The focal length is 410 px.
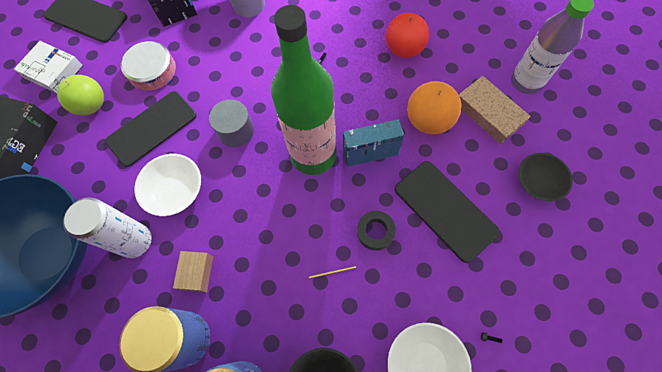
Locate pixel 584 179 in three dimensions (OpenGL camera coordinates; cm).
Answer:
(39.5, 1.0, -63.2)

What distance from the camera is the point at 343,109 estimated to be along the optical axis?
69.1cm

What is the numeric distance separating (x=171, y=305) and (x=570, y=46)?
680 millimetres

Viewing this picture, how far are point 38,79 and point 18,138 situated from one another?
0.422 ft

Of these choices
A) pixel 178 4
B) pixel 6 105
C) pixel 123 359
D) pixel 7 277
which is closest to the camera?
pixel 123 359

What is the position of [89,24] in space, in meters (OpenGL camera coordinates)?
(-0.456, 0.304, -0.764)

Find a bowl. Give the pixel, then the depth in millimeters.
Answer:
(545, 177), 631 millimeters

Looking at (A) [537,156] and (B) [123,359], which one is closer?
(B) [123,359]

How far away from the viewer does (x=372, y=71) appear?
716 millimetres

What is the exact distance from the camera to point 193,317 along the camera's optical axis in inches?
20.92

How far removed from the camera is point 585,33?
0.730 meters

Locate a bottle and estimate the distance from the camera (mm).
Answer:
(303, 97), 458 mm

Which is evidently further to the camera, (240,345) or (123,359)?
(240,345)

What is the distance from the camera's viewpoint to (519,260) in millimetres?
592

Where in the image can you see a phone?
(86, 18)

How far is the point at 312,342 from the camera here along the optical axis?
561 mm

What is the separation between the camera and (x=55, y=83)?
2.305 feet

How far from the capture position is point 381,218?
0.601 meters

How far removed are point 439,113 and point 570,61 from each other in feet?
0.984

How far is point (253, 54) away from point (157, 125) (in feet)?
0.696

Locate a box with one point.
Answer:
[48,66]
